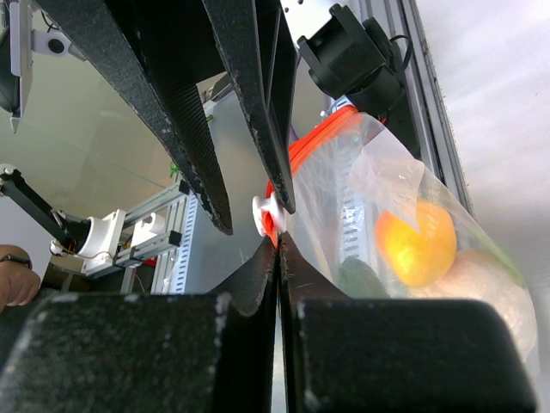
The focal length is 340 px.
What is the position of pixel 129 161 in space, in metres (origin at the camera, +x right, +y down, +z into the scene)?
(-0.681, -0.210, 1.525)

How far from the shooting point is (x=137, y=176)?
1559 millimetres

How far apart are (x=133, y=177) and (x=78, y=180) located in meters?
0.238

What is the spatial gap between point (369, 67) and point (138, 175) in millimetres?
1402

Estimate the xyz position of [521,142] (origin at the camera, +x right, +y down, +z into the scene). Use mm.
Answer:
(241, -65, 331)

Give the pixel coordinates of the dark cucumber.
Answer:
(360, 279)

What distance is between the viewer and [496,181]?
332mm

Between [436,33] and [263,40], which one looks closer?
[263,40]

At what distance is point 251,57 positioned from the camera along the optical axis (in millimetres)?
115

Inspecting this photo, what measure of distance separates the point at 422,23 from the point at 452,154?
23.9 centimetres

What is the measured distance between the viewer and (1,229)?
3.065ft

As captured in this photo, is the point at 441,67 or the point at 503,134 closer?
the point at 503,134

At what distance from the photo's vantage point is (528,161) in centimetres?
32.0

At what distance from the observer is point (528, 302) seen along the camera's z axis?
0.264 m

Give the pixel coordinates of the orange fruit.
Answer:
(416, 245)

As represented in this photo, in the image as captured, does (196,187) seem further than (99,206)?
No

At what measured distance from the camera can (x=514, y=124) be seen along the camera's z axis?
34.2 centimetres

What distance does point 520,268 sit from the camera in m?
0.290

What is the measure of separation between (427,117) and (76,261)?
2.598ft
